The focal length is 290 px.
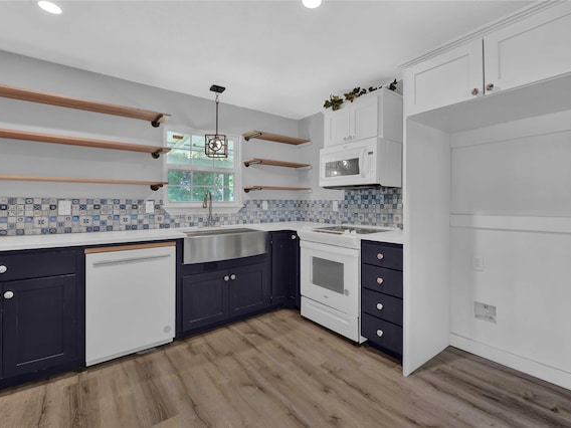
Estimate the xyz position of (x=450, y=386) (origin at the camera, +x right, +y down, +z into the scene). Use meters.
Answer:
(1.10, 1.14, 1.89)

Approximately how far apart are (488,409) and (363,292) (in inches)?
41.0

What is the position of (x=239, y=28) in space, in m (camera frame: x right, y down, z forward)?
(-0.32, -1.29, 2.05)

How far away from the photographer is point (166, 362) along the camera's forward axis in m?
2.27

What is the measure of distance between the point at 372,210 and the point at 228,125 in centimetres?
196

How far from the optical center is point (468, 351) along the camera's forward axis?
2326 millimetres

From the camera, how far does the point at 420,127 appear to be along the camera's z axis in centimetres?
214

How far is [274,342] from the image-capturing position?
2551 mm

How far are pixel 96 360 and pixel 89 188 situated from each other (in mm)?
1447

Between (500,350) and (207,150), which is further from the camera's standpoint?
(207,150)

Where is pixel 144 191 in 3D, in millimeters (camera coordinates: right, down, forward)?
(-1403, -226, 2974)

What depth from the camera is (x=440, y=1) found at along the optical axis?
5.66 ft

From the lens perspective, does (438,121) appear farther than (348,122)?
No

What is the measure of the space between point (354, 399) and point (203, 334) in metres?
1.51

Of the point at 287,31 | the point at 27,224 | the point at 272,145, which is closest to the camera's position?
the point at 287,31

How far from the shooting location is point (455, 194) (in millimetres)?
2406

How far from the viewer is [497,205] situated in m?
2.18

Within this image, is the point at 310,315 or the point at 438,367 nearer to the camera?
the point at 438,367

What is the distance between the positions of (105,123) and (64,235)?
1079mm

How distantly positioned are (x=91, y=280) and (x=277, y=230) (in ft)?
5.56

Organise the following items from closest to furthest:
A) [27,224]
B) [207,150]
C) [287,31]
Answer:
1. [287,31]
2. [27,224]
3. [207,150]

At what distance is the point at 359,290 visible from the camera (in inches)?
96.1

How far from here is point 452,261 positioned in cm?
242
